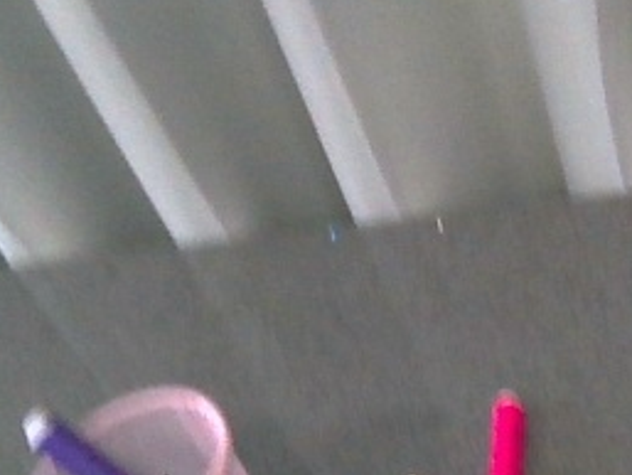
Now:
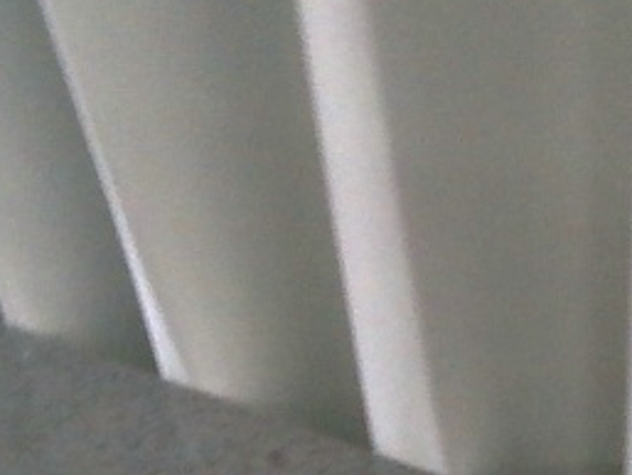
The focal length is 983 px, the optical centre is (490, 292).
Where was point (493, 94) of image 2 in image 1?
out of view
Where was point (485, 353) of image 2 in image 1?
[209, 150]
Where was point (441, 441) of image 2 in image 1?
[204, 223]
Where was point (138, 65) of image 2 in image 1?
out of view
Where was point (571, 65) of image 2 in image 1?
out of view
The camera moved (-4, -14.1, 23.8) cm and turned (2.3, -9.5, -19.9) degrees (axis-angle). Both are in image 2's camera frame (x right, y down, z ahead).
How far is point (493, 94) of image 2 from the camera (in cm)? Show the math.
In image 1: out of view, so can't triangulate
Depth by eye ≈ 39.1 cm
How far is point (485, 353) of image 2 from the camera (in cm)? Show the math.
In image 1: (209, 150)
Lens distortion: small
Without the rotation = (209, 150) rotated by (-2.3, 9.5, 19.9) degrees = (432, 136)
Parallax in y = 136 - 353 = -217 px
Pixels from centre = 136 - 292 = -156 px
Depth = (focal length × move down - pixels from centre × move ahead) / parallax = (983 × (-14.1) - (-156) × 23.8) / (-217) = (-13860.3 - (-3712.8)) / (-217) = -10147.5 / (-217) = 46.8 cm
